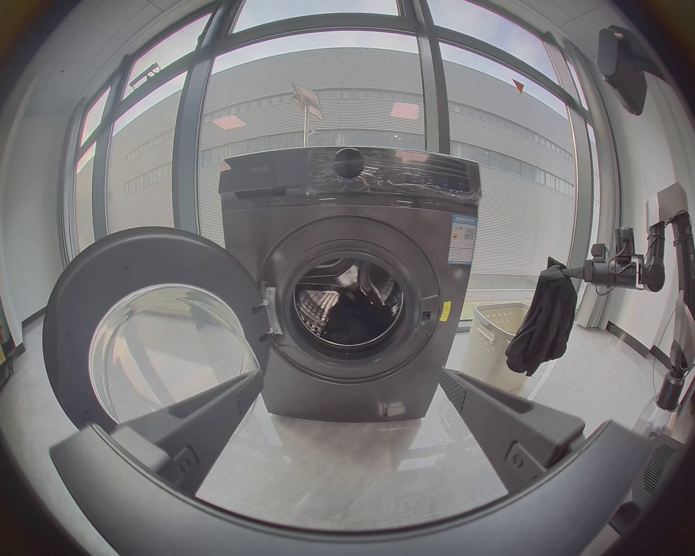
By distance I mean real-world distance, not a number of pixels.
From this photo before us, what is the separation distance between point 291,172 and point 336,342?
0.478 meters

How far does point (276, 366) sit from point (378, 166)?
573 mm

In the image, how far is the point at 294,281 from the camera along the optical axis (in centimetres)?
42.1

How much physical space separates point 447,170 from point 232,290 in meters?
0.498

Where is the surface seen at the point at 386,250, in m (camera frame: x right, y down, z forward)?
(0.085, -0.059, 0.400)

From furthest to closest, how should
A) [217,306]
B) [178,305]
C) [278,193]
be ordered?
[278,193]
[217,306]
[178,305]

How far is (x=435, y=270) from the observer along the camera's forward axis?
0.401 metres

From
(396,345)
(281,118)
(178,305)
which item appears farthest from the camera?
(281,118)

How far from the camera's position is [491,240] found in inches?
40.34

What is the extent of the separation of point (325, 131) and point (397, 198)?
0.851 meters

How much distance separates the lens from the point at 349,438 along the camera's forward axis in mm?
528

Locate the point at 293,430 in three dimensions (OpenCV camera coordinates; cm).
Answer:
(-19.1, 55.0, 54.6)

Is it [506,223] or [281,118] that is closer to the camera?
[281,118]

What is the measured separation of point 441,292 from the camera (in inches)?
16.45

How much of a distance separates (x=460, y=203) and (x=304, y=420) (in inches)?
32.83

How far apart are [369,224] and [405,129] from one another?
898mm

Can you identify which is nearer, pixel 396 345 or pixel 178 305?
pixel 178 305

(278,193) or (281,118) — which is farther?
(281,118)

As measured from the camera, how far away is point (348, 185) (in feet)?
1.129

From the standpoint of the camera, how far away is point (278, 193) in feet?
1.162

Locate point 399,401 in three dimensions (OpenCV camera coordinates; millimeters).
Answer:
(174, 408, 536)

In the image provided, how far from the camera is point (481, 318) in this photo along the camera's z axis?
0.649 meters

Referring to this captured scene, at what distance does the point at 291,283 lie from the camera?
425mm
